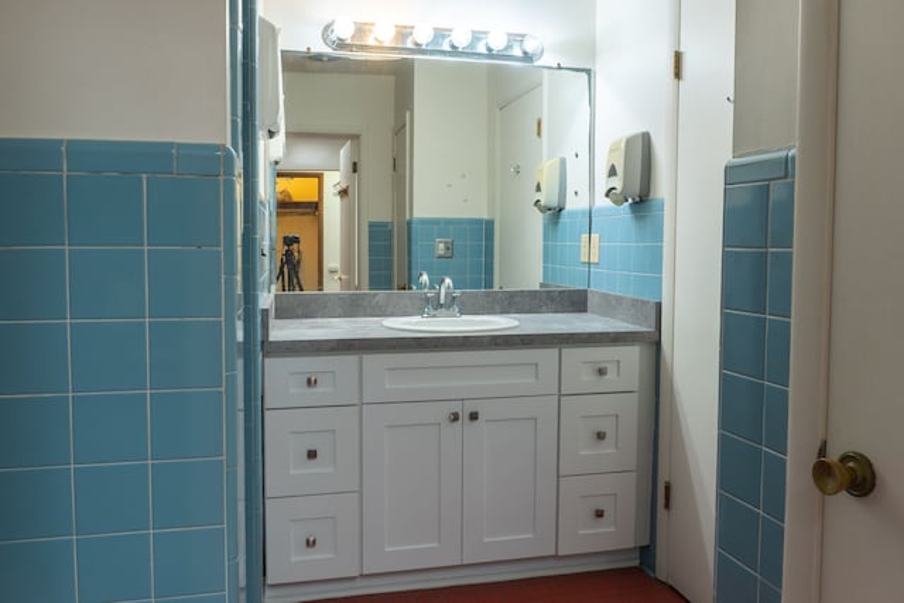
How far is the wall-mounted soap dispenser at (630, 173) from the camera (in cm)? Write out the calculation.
Opposite edges: (631, 134), (625, 203)
Actual size ≈ 23.9 cm
Size in the image = √((631 − 625)² + (203 − 134)²) = 69 px
Focal length ≈ 770 px
Distance = focal length × actual size / size in the image = 770 × 23.9 / 69 = 266.7 cm
